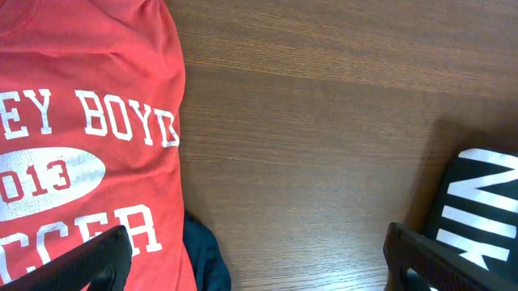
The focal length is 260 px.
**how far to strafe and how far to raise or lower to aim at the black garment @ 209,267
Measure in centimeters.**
Roughly 5.5 cm to the left and 17.4 cm down.

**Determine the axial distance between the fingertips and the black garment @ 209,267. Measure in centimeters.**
12.9 cm along the approach axis.

